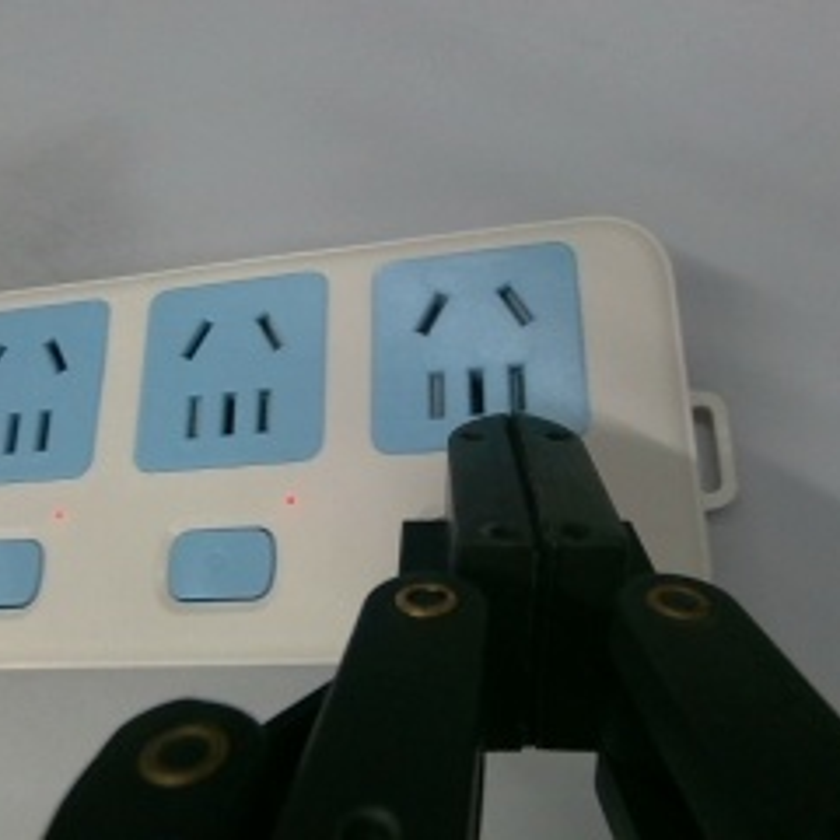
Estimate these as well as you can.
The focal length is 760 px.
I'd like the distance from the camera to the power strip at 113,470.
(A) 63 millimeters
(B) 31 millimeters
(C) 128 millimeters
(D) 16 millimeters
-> (C) 128 millimeters
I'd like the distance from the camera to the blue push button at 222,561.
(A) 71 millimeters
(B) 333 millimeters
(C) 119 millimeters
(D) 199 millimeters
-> (C) 119 millimeters
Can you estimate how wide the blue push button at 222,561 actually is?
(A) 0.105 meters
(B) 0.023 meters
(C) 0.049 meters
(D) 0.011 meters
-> (D) 0.011 meters
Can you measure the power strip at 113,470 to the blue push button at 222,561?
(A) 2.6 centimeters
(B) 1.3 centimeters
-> (A) 2.6 centimeters
